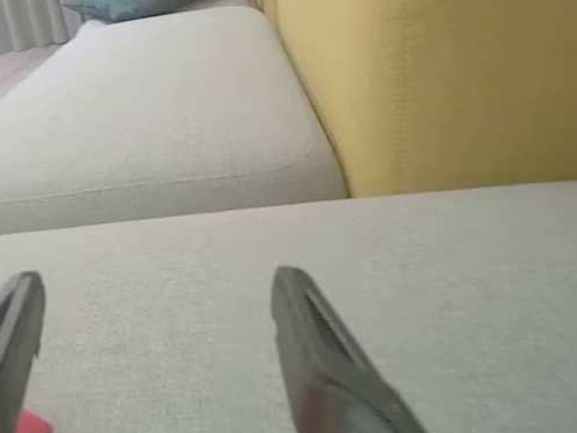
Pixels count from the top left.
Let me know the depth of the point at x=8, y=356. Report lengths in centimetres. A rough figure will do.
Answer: 8 centimetres
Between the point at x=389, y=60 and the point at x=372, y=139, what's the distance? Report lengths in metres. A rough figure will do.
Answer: 0.09 metres
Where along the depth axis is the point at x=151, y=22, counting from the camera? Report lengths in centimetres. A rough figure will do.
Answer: 144 centimetres
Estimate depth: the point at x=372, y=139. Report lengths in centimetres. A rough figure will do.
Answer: 62 centimetres
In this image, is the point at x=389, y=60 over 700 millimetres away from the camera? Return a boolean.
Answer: False
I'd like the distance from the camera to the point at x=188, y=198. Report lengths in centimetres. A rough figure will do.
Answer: 62 centimetres
